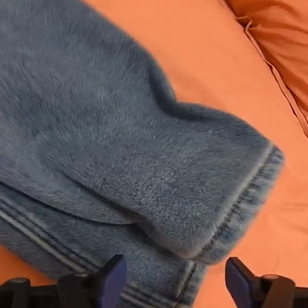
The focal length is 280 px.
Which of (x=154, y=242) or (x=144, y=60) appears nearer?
(x=154, y=242)

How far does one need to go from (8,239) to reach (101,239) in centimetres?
6.4

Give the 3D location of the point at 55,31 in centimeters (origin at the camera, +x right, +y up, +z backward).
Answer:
(-8.7, 10.8, -22.0)

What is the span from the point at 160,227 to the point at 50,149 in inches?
3.53

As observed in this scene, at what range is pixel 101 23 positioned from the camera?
24.2cm

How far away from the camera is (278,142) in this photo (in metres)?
0.369

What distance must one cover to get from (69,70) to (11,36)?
0.205ft

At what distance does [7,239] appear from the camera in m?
0.152

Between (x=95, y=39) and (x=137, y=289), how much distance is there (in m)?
0.206

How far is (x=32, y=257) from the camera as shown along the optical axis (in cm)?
15.7

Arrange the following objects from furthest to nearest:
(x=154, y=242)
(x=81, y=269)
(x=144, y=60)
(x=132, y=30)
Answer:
(x=132, y=30) > (x=144, y=60) > (x=154, y=242) > (x=81, y=269)

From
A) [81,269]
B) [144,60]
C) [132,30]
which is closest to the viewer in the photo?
[81,269]

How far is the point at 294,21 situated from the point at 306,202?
31.0 cm

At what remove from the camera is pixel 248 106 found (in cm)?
35.7

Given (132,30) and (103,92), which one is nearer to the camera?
(103,92)

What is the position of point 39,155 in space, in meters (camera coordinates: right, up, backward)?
(-0.075, 0.001, -0.176)

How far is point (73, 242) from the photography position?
0.174 metres

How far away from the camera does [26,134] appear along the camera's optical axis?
0.582ft

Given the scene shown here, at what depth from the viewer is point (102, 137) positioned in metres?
0.201

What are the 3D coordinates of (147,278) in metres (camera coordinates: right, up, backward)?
(-0.005, -0.087, -0.188)

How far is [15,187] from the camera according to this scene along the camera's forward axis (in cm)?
16.1

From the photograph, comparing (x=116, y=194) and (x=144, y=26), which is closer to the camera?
(x=116, y=194)

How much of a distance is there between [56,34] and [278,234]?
30.9 cm
